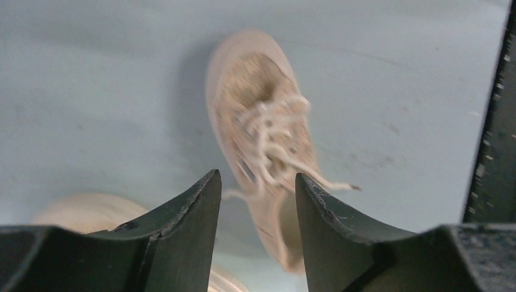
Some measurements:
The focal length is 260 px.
the shoe seen at [257, 104] depth estimate: 24.3 centimetres.
